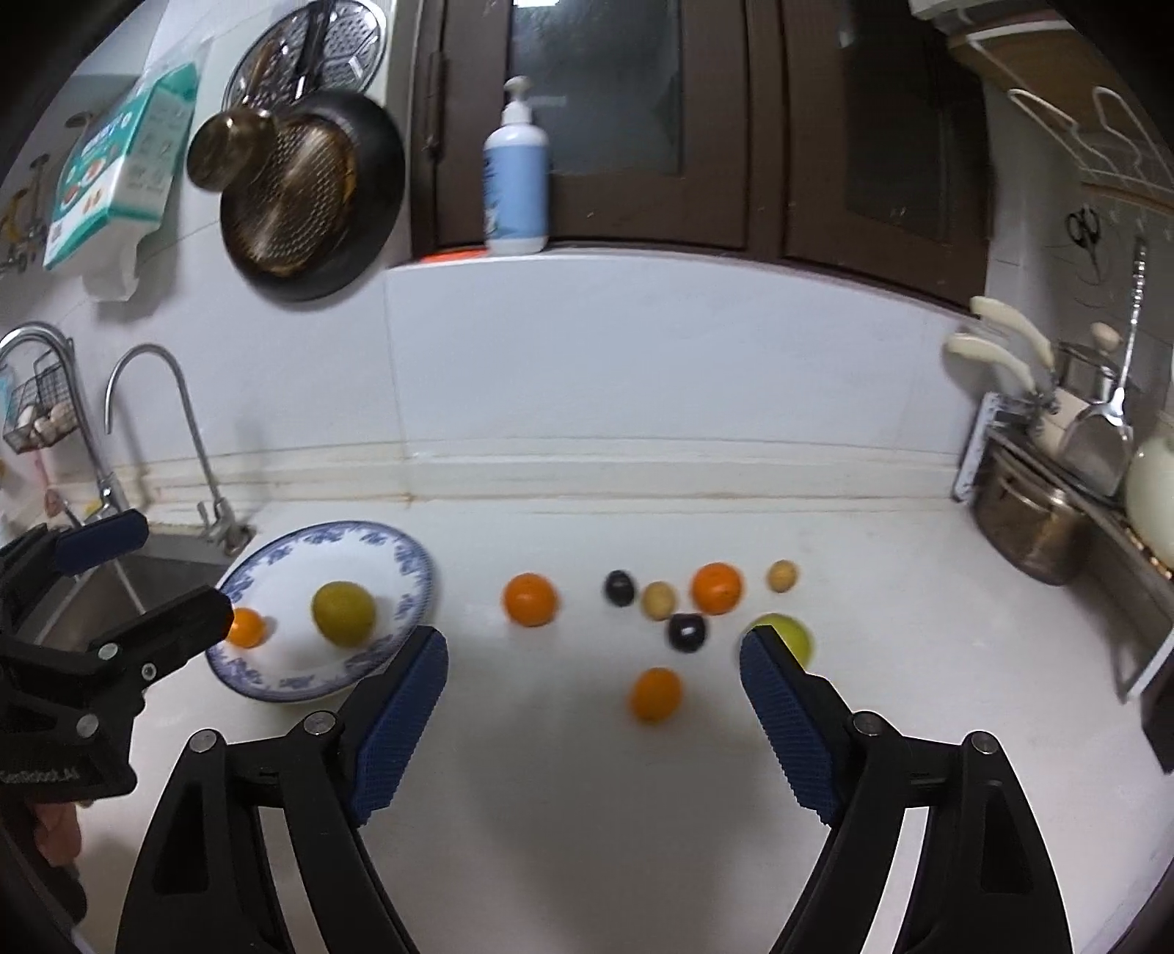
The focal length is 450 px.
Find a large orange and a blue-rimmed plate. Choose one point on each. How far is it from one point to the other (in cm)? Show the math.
Large orange: pixel (527, 597), depth: about 31.6 cm
Blue-rimmed plate: pixel (275, 581), depth: about 34.3 cm
Offset in the image plane: about 25.0 cm
Depth offset = 34.3 - 31.6 = 2.7 cm
Distance = sqrt(offset in the image plane^2 + depth offset^2) = sqrt(25.0^2 + 2.7^2) = 25.1 cm
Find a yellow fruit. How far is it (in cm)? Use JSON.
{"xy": [344, 607], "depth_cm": 27.9}
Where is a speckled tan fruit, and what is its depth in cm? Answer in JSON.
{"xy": [658, 601], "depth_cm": 32.8}
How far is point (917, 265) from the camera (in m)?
0.413
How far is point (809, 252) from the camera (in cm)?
41.9
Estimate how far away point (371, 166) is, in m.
0.277
